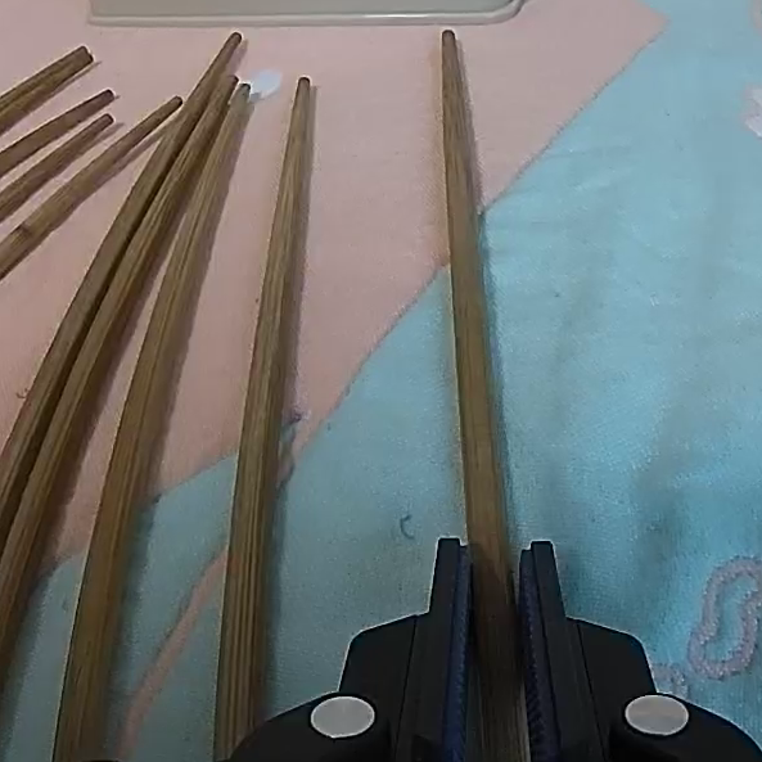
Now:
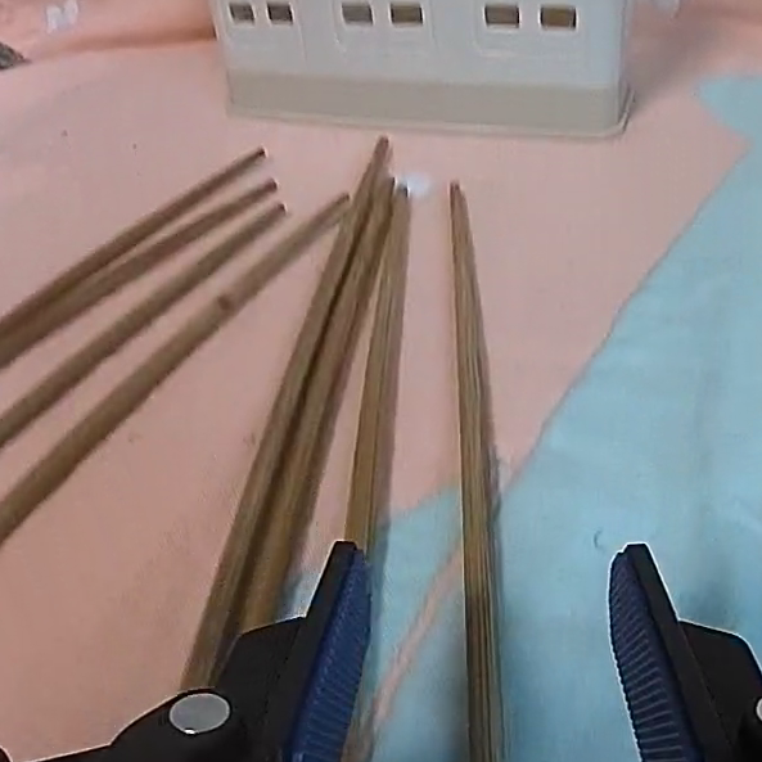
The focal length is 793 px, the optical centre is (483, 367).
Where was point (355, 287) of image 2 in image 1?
[166, 202]
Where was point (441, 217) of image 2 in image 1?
[283, 116]
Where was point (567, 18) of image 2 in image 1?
out of view
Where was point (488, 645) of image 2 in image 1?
[250, 665]
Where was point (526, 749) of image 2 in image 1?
out of view
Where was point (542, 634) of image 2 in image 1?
[322, 651]
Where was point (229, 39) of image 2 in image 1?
out of view
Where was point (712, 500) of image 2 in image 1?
[569, 468]
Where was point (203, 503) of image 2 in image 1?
out of view
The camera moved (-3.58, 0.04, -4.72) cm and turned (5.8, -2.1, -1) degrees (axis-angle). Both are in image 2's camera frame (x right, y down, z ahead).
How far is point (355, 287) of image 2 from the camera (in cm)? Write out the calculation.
In image 1: (166, 202)
Lens distortion: too large to triangulate
Depth by eye: about 24.7 cm
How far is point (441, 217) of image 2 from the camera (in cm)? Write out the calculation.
In image 1: (283, 116)
Lens distortion: too large to triangulate
Depth by eye: about 28.3 cm
